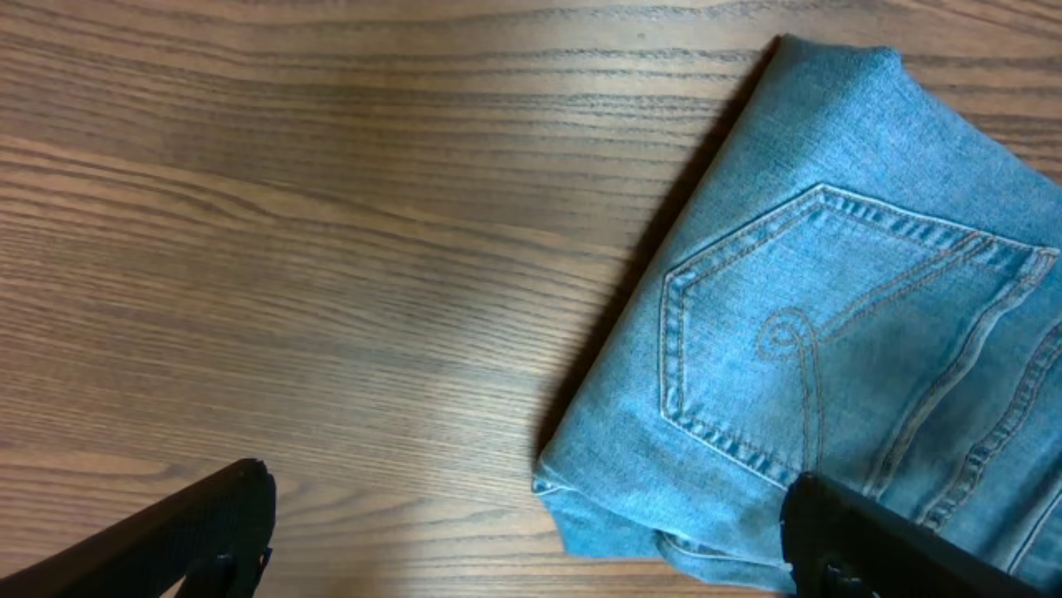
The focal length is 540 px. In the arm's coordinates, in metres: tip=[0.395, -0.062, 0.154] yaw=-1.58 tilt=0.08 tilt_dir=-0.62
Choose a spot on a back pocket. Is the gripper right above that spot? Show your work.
Back pocket: pixel (832, 313)
Where the gripper would land: (514, 239)
Gap right in the image ≈ 0.130 m
Gap up in the image ≈ -0.019 m
Image right, in the arm's axes = (cos(yaw), sin(yaw)) = (cos(-1.58), sin(-1.58)) = (-0.009, -1.000)
Image up, in the arm's axes = (-sin(yaw), cos(yaw)) = (1.000, -0.009)
Move = gap right × image right + gap up × image up = 0.130 × (-0.009, -1.000) + (-0.019) × (1.000, -0.009) = (-0.020, -0.130) m
New position = tip + move = (0.395, -0.062) + (-0.020, -0.130) = (0.375, -0.192) m
Distance to move = √((-0.020)² + (-0.130)²) = 0.132 m
Lined up (within 0.02 m)? 0.132 ≥ 0.02, so no
